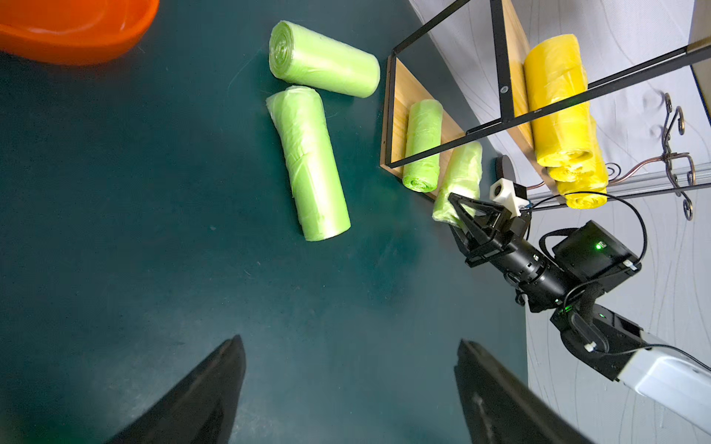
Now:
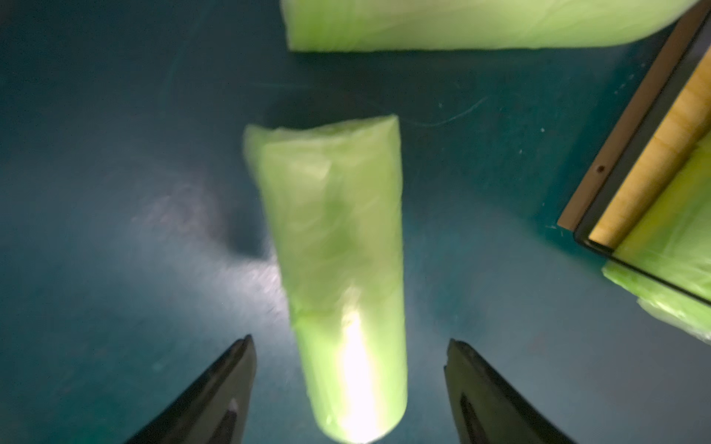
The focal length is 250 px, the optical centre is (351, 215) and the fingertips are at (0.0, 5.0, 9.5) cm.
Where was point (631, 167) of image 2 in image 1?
[391, 140]
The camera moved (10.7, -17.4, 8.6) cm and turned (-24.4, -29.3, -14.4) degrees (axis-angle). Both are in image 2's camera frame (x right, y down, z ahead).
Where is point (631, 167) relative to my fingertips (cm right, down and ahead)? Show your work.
Same point in image 1: (391, 140)
Lens distortion: small
Without the rotation = (391, 140) rotated by (24.4, 29.3, 14.4) degrees = (647, -16)
Parallax in y = -16 - 167 = -183 px
Pixels from centre = -16 - 215 = -231 px
Depth = (focal length · move down - pixels from centre · move ahead) / parallax = (250 · (-17.4) - (-231) · 8.6) / (-183) = (-4350 - (-1986.6)) / (-183) = -2363.4 / (-183) = 12.9 cm
Right of the camera ≈ 14.5 cm
Down from the camera ≈ -2.3 cm
Offset = (right, down, depth) - fingertips = (14.5, -2.3, 12.9) - (0.0, 5.0, 9.5) = (14.5, -7.3, 3.4) cm
Between the fingers? no
